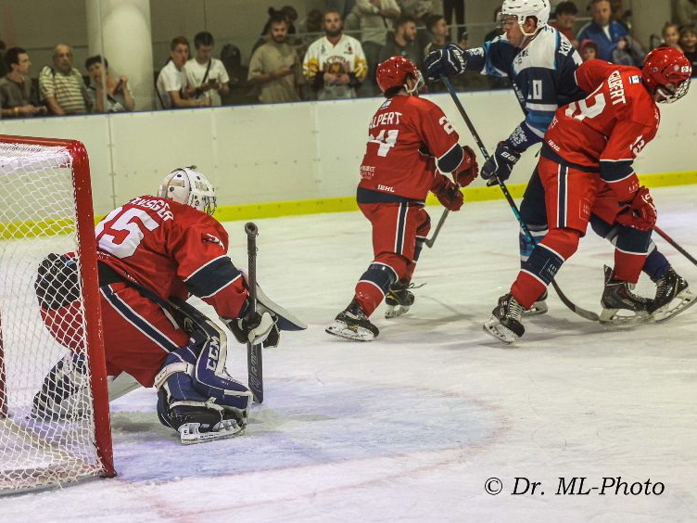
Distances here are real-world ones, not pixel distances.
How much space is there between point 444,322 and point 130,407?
291 cm

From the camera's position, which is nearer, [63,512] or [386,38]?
[63,512]

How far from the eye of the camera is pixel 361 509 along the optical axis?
17.0ft

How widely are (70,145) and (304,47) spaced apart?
12.8 metres

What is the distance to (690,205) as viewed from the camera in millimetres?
16866

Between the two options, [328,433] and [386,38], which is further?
[386,38]

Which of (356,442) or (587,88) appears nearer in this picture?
(356,442)

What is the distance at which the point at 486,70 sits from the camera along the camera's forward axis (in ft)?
34.2

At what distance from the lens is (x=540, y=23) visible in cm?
964

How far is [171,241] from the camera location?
251 inches

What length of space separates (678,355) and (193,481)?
298cm

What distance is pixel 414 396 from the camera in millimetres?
7383

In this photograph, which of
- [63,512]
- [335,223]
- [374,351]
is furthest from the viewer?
[335,223]

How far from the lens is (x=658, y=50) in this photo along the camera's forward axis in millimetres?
8995

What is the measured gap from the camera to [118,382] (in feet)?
22.7

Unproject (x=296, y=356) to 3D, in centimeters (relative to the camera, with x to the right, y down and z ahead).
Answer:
(-20, 36, 877)

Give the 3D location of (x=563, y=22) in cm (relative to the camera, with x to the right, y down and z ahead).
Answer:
(184, -204, 1958)

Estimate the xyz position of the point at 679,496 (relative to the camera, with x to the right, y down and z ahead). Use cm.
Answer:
(75, 53, 519)

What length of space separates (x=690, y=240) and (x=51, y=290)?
25.2 feet

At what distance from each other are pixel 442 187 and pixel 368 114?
827 cm

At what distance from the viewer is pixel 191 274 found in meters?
6.24

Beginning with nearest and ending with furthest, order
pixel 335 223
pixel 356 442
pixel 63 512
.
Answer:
pixel 63 512 < pixel 356 442 < pixel 335 223

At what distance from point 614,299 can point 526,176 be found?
31.4 feet
